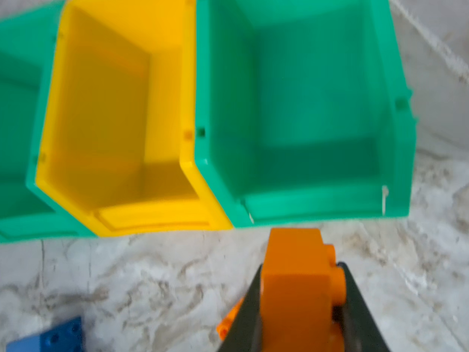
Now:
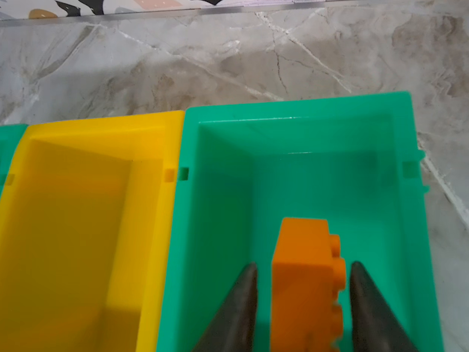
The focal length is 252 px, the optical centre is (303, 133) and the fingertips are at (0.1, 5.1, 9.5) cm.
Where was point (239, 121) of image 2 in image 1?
out of view
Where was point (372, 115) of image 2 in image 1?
out of view
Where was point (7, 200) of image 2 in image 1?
[60, 52]
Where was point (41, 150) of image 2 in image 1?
[80, 16]
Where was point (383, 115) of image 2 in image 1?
out of view
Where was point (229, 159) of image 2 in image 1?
[236, 9]
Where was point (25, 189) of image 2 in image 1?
[73, 47]
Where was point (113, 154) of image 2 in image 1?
[136, 41]
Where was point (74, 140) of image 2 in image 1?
[105, 8]
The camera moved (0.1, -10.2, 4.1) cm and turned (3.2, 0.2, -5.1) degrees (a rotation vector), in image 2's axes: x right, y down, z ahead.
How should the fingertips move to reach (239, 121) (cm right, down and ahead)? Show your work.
Match in image 1: out of view, so can't triangulate
Estimated depth ≈ 13.6 cm
Right of the camera = (x − centre x) × depth / focal length = (239 − 303) × 13.6 / 252 = -3.5 cm
Down from the camera = (y − centre y) × depth / focal length = (121 − 133) × 13.6 / 252 = -0.6 cm
Offset = (right, down, depth) − fingertips = (-3.5, -0.6, 13.6) − (0.1, 5.1, 9.5) = (-3.6, -5.7, 4.1) cm
Between the fingers? no
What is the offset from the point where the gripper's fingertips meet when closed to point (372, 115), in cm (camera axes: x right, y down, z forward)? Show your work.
Match in image 1: out of view, so can't triangulate
Estimated depth ≈ 12.4 cm
Right of the camera = (x − centre x) × depth / focal length = (372 − 303) × 12.4 / 252 = 3.4 cm
Down from the camera = (y − centre y) × depth / focal length = (115 − 133) × 12.4 / 252 = -0.9 cm
Offset = (right, down, depth) − fingertips = (3.4, -0.9, 12.4) − (0.1, 5.1, 9.5) = (3.3, -6.0, 2.9) cm
Between the fingers? no
